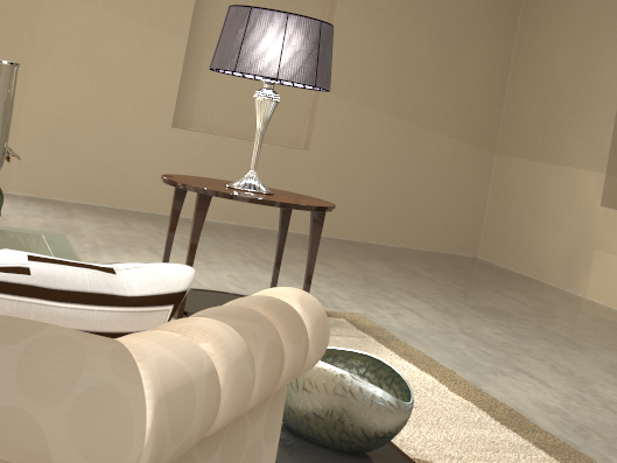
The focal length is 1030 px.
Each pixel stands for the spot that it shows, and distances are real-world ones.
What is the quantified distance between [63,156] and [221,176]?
1088 mm

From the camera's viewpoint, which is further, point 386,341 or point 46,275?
point 386,341

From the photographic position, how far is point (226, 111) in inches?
295

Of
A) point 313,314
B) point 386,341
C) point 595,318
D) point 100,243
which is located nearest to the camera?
point 313,314

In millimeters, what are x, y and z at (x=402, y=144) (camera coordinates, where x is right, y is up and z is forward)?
(718, 662, 7818)

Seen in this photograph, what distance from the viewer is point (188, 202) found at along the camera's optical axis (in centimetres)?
736

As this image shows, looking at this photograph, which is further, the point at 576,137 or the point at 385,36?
the point at 385,36

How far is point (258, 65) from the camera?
3738mm

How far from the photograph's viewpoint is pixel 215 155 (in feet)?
24.2

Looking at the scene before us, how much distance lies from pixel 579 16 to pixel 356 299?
3.25 metres

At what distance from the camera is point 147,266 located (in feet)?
4.14

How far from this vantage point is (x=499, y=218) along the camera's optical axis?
7919mm

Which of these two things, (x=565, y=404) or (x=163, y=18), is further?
(x=163, y=18)

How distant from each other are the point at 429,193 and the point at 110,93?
2.53m

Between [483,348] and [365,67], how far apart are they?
144 inches

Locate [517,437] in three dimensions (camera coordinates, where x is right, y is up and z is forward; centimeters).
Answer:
(61, -59, 305)

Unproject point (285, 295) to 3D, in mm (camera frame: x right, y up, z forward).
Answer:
(-32, -90, 1512)

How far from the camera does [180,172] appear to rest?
7312mm

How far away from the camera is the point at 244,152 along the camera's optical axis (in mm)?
7437

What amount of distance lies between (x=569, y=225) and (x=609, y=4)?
60.9 inches

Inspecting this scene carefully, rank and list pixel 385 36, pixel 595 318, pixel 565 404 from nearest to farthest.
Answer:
1. pixel 565 404
2. pixel 595 318
3. pixel 385 36

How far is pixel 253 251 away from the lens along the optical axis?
20.4 ft

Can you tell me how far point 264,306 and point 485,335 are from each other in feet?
11.4
